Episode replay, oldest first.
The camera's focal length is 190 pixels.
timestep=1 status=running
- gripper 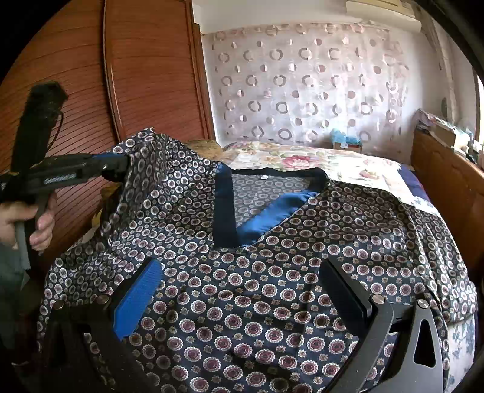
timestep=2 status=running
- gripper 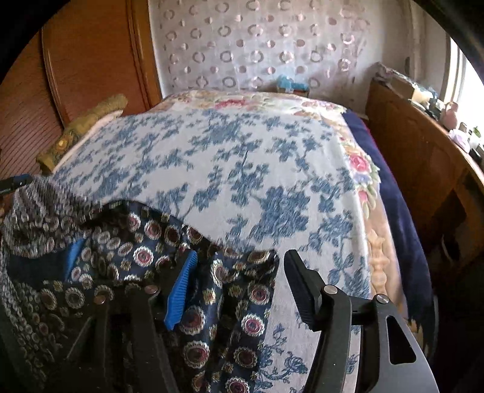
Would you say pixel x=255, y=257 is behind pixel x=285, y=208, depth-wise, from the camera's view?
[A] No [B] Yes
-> A
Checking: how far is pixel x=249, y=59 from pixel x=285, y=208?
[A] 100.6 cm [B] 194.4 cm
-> B
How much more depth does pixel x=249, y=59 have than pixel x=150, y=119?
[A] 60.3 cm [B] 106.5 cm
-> B
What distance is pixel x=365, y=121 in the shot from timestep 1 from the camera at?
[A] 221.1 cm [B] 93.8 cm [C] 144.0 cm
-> C
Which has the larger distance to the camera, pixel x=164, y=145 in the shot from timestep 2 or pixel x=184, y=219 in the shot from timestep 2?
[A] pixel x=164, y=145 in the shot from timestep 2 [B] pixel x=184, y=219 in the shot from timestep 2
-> A
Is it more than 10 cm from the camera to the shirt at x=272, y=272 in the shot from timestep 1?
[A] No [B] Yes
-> B
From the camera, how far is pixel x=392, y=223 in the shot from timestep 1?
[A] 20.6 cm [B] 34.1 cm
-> A
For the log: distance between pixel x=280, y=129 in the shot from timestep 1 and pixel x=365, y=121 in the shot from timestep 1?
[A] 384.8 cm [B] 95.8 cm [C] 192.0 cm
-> B
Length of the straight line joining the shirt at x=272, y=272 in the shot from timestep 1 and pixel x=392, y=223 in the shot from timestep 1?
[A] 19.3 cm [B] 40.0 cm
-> A
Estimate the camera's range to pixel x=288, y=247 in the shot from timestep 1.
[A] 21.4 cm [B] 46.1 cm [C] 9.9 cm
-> A
